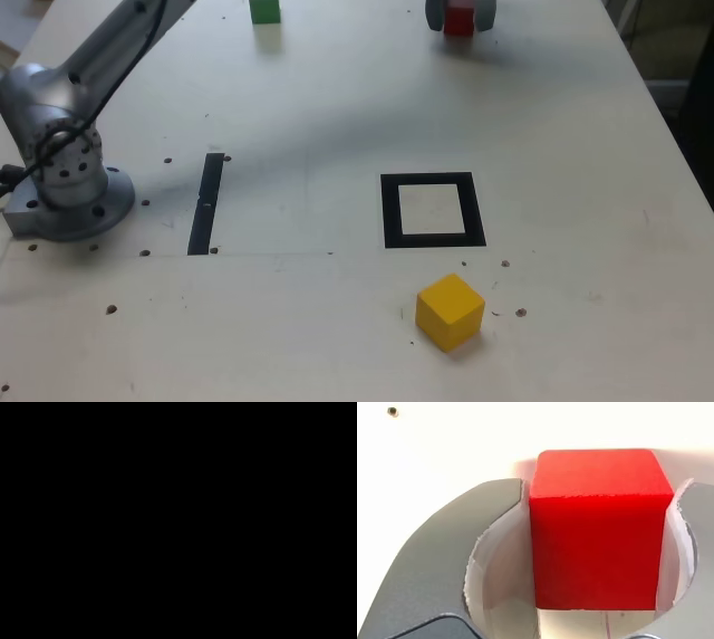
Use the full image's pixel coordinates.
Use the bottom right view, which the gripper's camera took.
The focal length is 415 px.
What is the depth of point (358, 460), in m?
0.161
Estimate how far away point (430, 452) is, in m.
0.155
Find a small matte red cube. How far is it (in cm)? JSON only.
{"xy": [599, 528], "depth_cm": 11.2}
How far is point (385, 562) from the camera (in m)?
0.181
